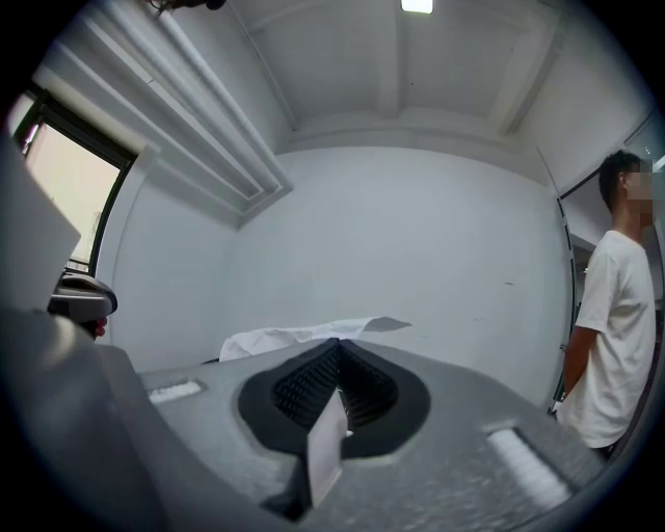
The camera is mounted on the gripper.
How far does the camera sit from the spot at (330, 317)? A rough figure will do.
1036 millimeters

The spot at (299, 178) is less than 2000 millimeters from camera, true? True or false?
true

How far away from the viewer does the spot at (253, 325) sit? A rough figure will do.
1137 millimeters

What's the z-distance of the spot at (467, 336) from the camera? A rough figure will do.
825 millimeters

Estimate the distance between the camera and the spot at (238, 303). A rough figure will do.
1207 millimeters

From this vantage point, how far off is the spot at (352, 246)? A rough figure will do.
1101 millimeters

